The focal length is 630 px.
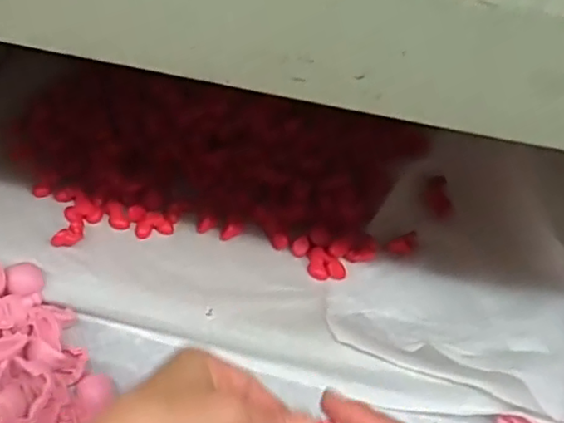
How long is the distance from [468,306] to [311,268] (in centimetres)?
12.9

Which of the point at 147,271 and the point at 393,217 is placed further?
the point at 393,217

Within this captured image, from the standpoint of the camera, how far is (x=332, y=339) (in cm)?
47.4

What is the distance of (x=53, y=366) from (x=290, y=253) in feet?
0.695

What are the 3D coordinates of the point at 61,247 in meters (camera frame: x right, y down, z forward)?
(-0.174, 0.028, 0.468)

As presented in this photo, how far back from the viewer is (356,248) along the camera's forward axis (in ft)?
1.724

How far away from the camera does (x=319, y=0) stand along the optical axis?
0.273m

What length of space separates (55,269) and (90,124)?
154 mm

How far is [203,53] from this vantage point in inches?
11.41

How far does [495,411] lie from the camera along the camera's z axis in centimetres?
47.7

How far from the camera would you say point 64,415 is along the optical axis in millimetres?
385

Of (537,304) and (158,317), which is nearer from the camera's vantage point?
(158,317)

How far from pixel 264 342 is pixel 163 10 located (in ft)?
0.878

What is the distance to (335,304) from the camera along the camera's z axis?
0.487m

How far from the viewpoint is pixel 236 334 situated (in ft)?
1.514

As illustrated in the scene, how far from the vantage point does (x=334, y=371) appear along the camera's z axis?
471 millimetres

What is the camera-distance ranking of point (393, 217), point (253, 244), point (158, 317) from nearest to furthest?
point (158, 317)
point (253, 244)
point (393, 217)

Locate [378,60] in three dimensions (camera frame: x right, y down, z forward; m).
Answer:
(0.039, -0.065, 0.290)

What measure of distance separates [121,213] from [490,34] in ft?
1.041

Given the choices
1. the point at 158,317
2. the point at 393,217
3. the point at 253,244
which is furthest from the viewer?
the point at 393,217

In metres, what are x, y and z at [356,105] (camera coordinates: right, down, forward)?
(0.032, -0.048, 0.306)

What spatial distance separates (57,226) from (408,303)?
0.285 metres
